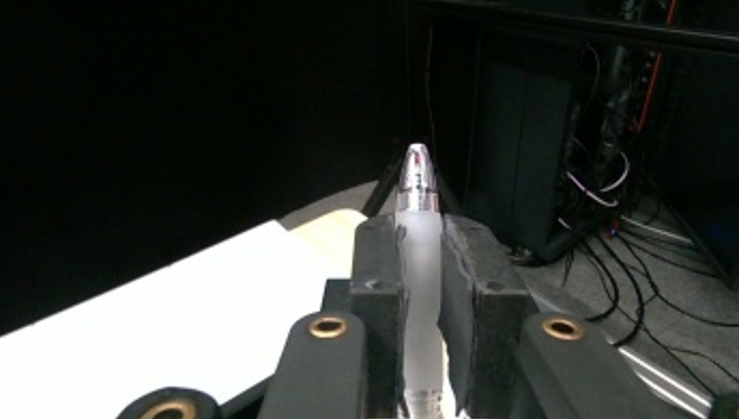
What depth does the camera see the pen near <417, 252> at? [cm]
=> 8.9 cm
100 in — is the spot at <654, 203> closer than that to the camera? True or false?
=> true
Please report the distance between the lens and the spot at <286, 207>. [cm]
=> 122.6 cm
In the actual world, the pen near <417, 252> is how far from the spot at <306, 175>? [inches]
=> 45.8 in
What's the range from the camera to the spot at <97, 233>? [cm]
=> 89.5 cm
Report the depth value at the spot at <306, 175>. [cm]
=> 123.5 cm
